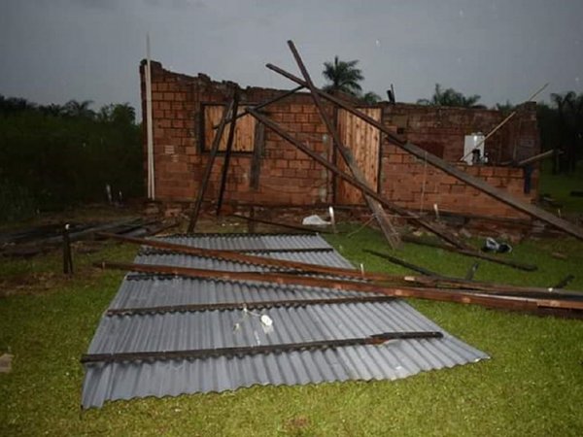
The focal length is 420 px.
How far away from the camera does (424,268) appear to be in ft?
20.1

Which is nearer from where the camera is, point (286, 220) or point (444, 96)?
point (286, 220)

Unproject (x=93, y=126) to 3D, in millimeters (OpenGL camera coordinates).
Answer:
(-6128, 2846, -13008)

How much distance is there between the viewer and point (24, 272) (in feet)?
18.7

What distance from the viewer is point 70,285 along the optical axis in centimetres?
527

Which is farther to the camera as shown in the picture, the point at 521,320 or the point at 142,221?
the point at 142,221

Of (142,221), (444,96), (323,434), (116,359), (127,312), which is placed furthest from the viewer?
(444,96)

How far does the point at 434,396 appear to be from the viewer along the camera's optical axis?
117 inches

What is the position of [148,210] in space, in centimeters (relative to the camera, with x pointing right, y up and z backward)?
(-343, 20, -1004)

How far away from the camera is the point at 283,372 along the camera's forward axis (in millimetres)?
3129

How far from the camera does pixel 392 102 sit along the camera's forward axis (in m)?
9.74

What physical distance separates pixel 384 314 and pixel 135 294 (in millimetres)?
2636

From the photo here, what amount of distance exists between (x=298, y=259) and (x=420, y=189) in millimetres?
4535

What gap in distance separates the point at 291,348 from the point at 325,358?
29 cm

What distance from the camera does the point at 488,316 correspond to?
14.3 feet

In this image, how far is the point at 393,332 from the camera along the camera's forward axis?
3.74 metres

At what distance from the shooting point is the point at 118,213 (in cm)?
1072

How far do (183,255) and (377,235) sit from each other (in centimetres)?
408

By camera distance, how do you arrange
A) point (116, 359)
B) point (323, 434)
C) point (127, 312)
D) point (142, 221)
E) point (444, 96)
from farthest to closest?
1. point (444, 96)
2. point (142, 221)
3. point (127, 312)
4. point (116, 359)
5. point (323, 434)

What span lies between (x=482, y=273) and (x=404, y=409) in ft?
12.4

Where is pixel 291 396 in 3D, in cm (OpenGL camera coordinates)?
(0, -126, -296)

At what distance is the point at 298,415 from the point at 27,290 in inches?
156

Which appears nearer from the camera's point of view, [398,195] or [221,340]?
[221,340]
